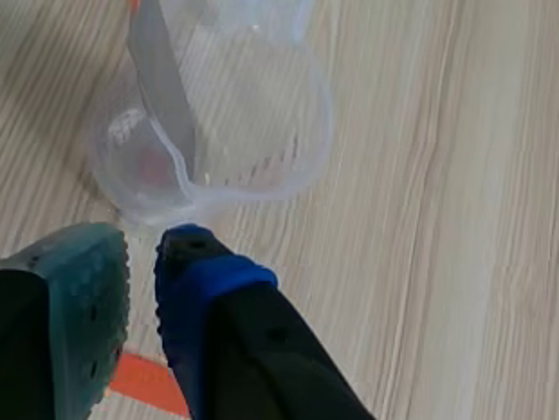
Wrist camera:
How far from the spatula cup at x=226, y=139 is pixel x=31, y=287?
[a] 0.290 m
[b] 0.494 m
a
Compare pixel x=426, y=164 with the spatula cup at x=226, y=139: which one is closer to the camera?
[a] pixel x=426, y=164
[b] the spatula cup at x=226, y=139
b
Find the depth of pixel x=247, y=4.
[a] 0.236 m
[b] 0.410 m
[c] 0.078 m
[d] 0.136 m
b
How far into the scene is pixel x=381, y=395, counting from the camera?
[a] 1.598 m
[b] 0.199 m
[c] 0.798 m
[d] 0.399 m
d
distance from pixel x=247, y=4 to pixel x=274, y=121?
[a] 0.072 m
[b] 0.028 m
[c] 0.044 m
a
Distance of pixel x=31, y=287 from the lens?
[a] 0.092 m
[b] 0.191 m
a
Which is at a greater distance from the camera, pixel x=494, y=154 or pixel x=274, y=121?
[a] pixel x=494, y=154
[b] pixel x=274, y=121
a
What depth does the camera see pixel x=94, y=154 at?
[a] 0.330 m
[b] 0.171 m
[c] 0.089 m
a
